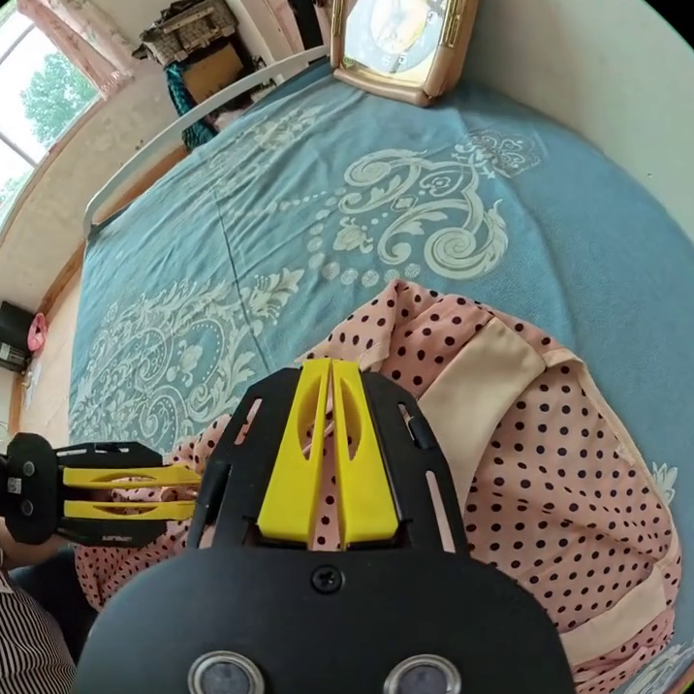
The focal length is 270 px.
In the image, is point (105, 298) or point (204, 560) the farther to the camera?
point (105, 298)

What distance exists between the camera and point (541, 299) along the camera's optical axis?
196 millimetres

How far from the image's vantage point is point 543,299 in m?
0.195

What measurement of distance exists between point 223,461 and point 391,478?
4.8 centimetres

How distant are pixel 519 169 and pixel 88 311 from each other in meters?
0.768

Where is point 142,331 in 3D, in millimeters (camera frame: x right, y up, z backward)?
(-290, 28, -323)

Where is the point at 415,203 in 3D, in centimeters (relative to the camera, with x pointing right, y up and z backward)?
(7.5, 15.5, -27.0)

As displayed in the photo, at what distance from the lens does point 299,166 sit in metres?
0.355

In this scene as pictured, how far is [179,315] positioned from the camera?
12.17 inches

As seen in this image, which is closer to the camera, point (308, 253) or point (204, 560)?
point (204, 560)

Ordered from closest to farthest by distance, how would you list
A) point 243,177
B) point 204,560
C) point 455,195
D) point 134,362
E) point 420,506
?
point 204,560 → point 420,506 → point 455,195 → point 134,362 → point 243,177

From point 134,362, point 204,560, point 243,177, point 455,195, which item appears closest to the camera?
point 204,560

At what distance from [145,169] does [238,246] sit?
8.875ft

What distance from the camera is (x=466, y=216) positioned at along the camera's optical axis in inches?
9.68

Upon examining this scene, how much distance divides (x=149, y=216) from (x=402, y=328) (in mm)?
601

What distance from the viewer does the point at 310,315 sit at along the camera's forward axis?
0.253 meters

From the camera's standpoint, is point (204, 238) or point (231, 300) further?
point (204, 238)

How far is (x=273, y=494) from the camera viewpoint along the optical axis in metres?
0.062

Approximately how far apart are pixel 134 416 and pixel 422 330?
13.67 inches

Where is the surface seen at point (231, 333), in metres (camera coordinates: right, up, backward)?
(-0.122, 0.016, -0.273)

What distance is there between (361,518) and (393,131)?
460 millimetres

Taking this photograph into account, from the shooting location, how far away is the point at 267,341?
0.257 meters

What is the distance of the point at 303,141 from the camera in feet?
1.261
